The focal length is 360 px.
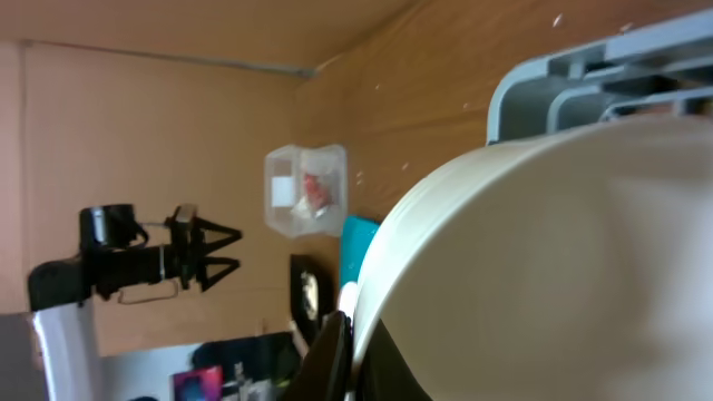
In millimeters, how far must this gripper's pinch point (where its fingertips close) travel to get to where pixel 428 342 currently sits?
42

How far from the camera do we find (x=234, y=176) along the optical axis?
102.4 cm

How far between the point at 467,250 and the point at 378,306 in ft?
0.18

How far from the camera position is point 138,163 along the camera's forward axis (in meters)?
0.94

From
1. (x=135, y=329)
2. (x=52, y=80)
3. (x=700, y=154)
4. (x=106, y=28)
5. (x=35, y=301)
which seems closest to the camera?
(x=700, y=154)

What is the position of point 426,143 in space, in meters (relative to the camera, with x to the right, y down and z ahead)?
(0.092, -0.071, 0.457)

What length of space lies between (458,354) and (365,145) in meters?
0.52

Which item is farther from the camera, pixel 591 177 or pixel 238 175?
pixel 238 175

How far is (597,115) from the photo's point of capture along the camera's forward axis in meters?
0.23

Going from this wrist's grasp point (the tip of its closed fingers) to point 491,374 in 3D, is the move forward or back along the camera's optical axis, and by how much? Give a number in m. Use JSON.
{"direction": "forward", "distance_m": 0.038}

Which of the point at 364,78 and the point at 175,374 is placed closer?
the point at 364,78

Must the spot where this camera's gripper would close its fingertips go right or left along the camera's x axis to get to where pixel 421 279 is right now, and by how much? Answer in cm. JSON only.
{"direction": "right", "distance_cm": 2.2}

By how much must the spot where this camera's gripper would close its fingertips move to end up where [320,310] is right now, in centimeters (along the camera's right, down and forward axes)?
(-7.6, 22.1, 73.6)

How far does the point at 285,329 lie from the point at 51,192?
733mm

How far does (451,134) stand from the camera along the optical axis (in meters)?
0.41

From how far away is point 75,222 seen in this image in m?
0.90

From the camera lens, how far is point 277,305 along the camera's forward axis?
1129 millimetres

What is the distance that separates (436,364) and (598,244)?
0.230 ft

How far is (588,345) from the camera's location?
0.13m

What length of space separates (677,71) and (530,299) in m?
0.14

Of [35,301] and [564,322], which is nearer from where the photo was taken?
[564,322]

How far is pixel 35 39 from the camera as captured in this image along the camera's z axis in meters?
0.80

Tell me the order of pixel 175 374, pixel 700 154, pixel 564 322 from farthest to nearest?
pixel 175 374 > pixel 564 322 > pixel 700 154

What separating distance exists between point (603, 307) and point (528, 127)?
13.1 centimetres

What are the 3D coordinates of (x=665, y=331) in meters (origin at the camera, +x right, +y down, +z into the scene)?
(0.106, 0.045, 0.121)

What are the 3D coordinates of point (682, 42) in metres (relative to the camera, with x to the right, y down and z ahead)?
(0.121, -0.058, 0.132)

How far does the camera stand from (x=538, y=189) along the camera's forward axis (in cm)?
11.3
